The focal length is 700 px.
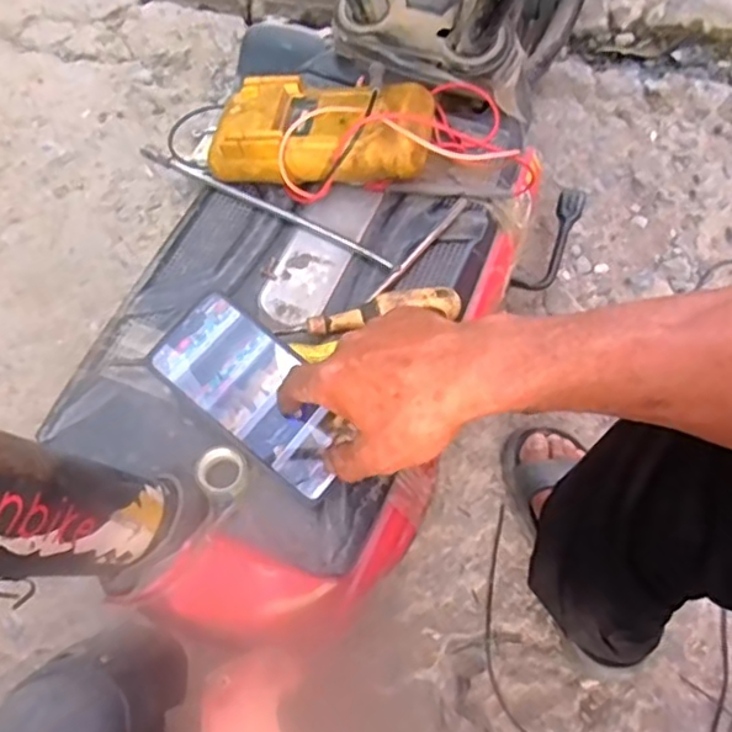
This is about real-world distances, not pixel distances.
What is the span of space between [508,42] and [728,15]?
869 millimetres

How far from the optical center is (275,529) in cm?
49.0

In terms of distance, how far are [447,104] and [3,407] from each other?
2.256 ft

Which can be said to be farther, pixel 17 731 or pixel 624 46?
pixel 624 46

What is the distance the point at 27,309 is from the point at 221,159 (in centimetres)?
54.8

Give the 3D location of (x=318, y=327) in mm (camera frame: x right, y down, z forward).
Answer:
(-36, -30, 537)

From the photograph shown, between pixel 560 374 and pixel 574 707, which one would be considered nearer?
pixel 560 374

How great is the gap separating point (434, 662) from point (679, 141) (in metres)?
0.867

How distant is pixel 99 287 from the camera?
1.010 m

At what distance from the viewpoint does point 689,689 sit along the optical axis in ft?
2.510

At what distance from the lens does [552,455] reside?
834 mm

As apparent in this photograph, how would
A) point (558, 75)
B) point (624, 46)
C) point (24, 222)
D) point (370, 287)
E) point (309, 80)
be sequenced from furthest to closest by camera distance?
1. point (624, 46)
2. point (558, 75)
3. point (24, 222)
4. point (309, 80)
5. point (370, 287)

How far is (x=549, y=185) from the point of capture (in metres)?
1.071

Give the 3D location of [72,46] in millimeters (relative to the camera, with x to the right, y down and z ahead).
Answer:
(-521, -566, 1248)

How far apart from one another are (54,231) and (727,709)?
1.069 metres

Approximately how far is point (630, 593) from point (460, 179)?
1.315 feet

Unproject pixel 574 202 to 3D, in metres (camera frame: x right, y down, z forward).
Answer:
(0.284, -0.222, 0.958)

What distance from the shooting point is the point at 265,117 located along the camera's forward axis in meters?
0.595

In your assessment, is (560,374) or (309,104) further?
(309,104)

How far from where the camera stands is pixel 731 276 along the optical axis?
3.338 ft

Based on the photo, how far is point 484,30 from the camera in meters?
0.608

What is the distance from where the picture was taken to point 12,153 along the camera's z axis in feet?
3.688

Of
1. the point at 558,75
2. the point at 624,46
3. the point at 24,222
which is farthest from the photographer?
the point at 624,46
